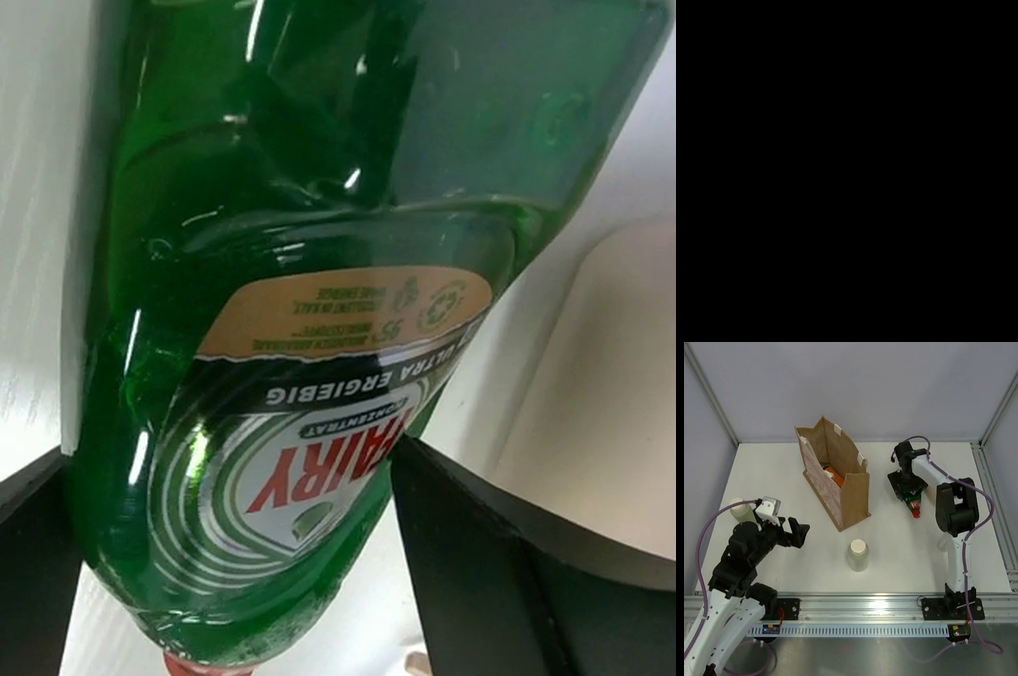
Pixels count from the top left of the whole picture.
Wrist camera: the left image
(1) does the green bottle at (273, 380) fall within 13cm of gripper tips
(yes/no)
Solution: Yes
